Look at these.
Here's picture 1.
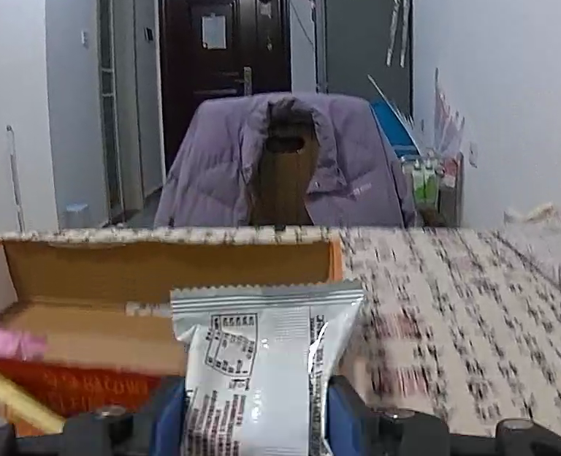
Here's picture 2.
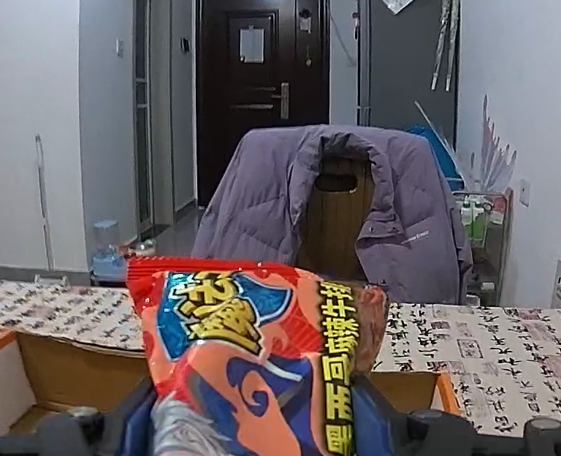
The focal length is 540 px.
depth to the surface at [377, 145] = 4 ft
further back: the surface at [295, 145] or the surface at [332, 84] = the surface at [332, 84]
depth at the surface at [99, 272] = 9 ft
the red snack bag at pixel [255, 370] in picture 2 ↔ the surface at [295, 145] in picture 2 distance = 4 ft
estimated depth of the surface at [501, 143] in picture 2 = 7 ft
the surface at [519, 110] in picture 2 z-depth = 6 ft
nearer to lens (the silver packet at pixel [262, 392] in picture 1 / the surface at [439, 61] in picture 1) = the silver packet at pixel [262, 392] in picture 1
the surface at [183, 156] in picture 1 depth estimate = 4 ft
